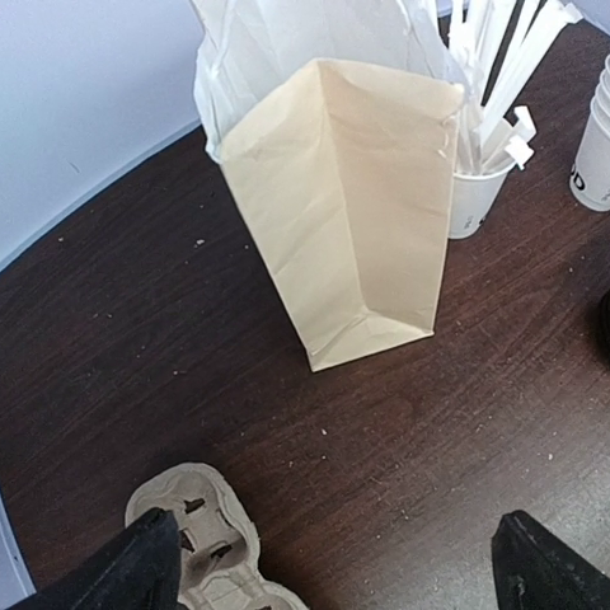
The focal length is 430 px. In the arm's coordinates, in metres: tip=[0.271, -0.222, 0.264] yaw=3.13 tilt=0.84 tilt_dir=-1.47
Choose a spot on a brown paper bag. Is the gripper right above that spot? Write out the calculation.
Brown paper bag: at (337, 165)
Going straight down, the gripper lands at: (375, 507)
Error right in the image ≈ -0.004 m
Error up in the image ≈ 0.149 m
Image right, in the arm's axes = (cos(yaw), sin(yaw)) = (cos(3.13), sin(3.13)) = (-1.000, 0.012)
Image up, in the arm's axes = (-sin(yaw), cos(yaw)) = (-0.012, -1.000)
Move = error right × image right + error up × image up = -0.004 × (-1.000, 0.012) + 0.149 × (-0.012, -1.000) = (0.002, -0.149) m
Target = tip + move = (0.271, -0.222) + (0.002, -0.149) = (0.273, -0.371) m
Length of the move = √(0.002² + (-0.149)²) = 0.149 m
Lined up (within 0.02 m)? 0.149 ≥ 0.02, so no
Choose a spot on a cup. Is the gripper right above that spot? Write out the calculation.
Cup: at (608, 168)
Going straight down, the gripper lands at: (375, 507)
Error right in the image ≈ 0.239 m
Error up in the image ≈ 0.276 m
Image right, in the arm's axes = (cos(yaw), sin(yaw)) = (cos(3.13), sin(3.13)) = (-1.000, 0.012)
Image up, in the arm's axes = (-sin(yaw), cos(yaw)) = (-0.012, -1.000)
Move = error right × image right + error up × image up = 0.239 × (-1.000, 0.012) + 0.276 × (-0.012, -1.000) = (-0.242, -0.273) m
Target = tip + move = (0.271, -0.222) + (-0.242, -0.273) = (0.029, -0.495) m
Length of the move = √((-0.242)² + (-0.273)²) = 0.365 m
Lined up (within 0.02 m)? 0.365 ≥ 0.02, so no
